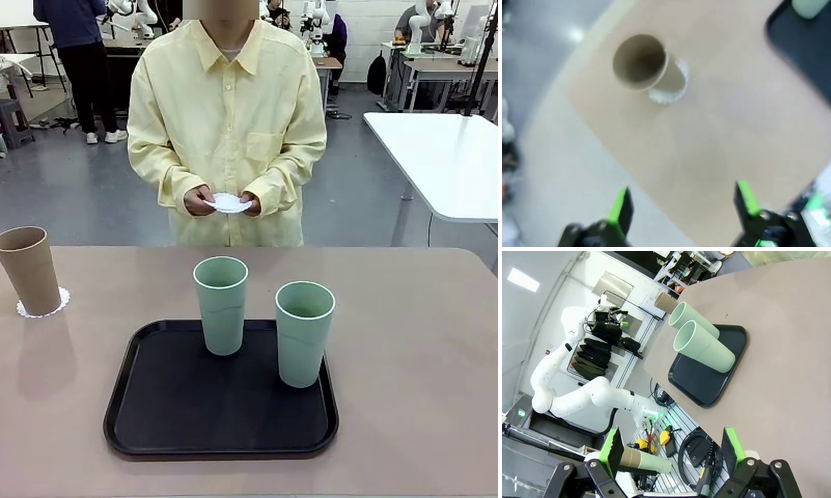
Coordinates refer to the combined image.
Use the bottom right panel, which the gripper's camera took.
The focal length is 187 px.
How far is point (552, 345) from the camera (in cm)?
362.3
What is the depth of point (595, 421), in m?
4.282
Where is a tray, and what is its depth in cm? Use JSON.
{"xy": [708, 385], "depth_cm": 55.5}
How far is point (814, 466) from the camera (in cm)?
21.9
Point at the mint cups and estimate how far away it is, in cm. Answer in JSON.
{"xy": [705, 351], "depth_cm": 44.2}
